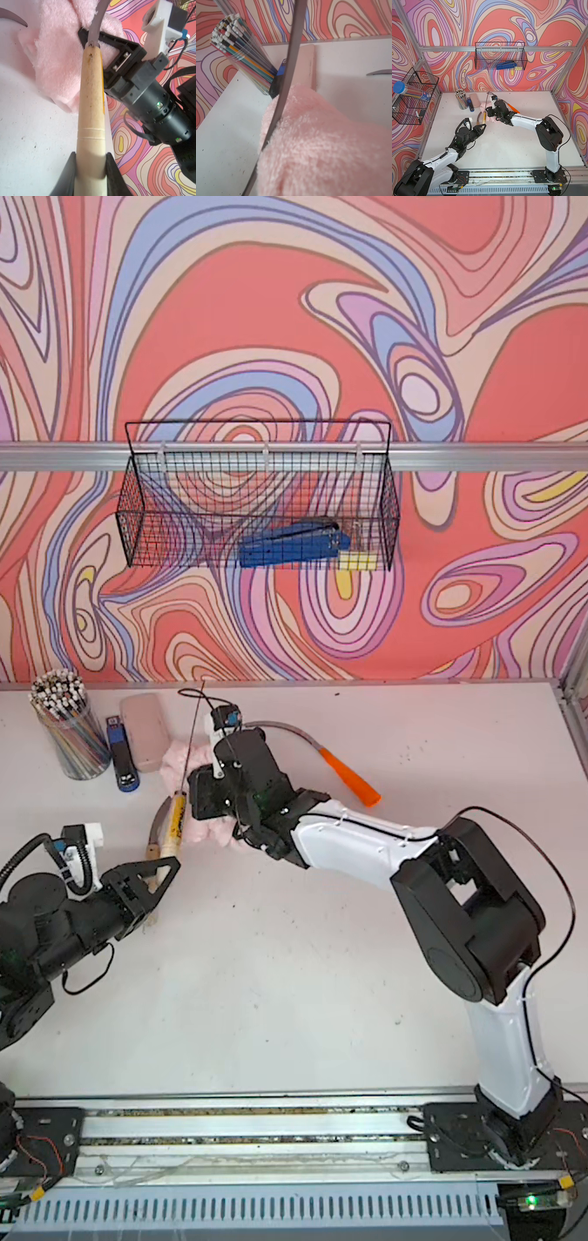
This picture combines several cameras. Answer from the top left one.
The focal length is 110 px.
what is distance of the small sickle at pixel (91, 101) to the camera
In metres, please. Close to 0.089m.
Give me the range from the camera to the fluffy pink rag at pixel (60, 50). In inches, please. Maybe 5.5in.
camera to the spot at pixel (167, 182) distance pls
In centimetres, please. Roughly 62.4cm.
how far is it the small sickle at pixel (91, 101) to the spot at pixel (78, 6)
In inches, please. About 4.5in apart.
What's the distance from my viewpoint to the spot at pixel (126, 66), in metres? Estimated at 0.140m.
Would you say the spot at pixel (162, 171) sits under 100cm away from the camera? yes
